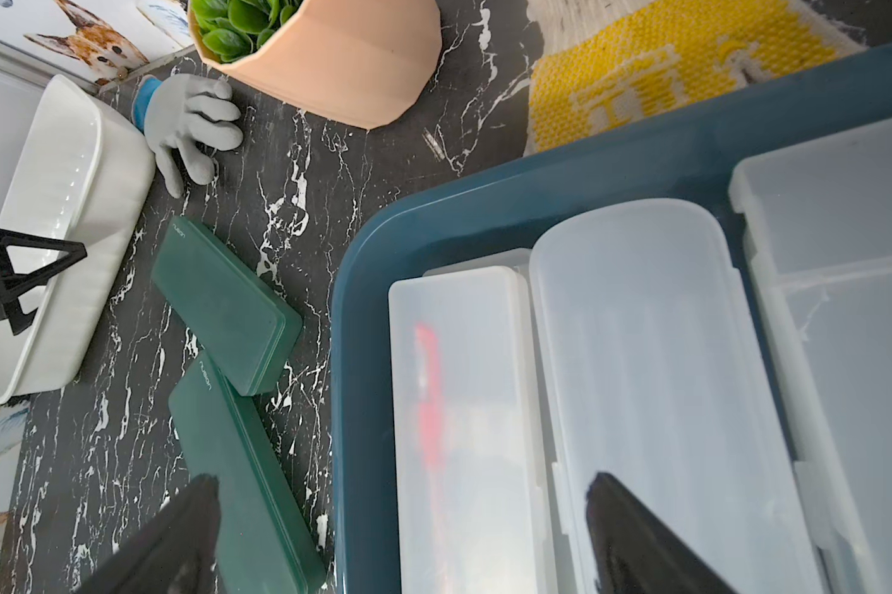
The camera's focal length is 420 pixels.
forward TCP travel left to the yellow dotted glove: 19 cm
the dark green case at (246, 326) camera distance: 34 cm
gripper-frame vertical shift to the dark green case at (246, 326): 11 cm down
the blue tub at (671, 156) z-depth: 16 cm
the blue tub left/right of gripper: right
